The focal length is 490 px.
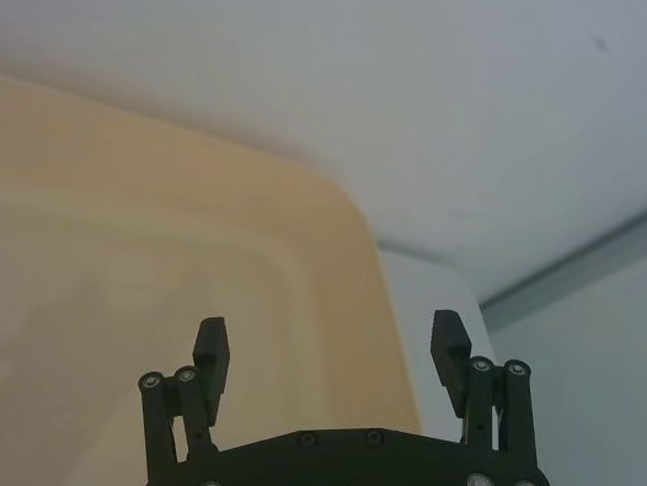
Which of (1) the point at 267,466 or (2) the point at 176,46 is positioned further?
(2) the point at 176,46

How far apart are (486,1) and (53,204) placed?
256 millimetres

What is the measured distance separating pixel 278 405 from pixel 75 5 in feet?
0.77

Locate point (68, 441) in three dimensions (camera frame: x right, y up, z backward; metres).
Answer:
(-0.115, -0.089, -0.213)

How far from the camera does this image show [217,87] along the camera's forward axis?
0.883ft

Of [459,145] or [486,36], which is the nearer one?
[486,36]

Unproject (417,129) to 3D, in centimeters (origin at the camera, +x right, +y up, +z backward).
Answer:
(6.3, 7.7, -32.7)

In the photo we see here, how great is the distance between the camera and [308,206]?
1.045 feet

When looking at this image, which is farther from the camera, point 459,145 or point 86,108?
point 459,145

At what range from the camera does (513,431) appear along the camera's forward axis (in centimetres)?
12.6

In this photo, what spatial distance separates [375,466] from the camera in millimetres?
108

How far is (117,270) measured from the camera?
26.6 centimetres

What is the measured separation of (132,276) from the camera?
27.0 centimetres

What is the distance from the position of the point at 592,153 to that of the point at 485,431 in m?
0.32

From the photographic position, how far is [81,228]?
265 millimetres

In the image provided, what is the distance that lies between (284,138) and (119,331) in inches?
6.09

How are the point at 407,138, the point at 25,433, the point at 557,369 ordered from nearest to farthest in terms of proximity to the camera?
the point at 25,433
the point at 407,138
the point at 557,369

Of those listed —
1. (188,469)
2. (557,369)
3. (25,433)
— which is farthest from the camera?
(557,369)

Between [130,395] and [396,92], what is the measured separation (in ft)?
0.74

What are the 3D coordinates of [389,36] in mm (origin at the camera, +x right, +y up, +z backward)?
(35, 110, -257)

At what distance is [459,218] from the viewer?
434 millimetres

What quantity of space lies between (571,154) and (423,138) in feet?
0.42

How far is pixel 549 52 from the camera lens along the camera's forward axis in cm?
28.7
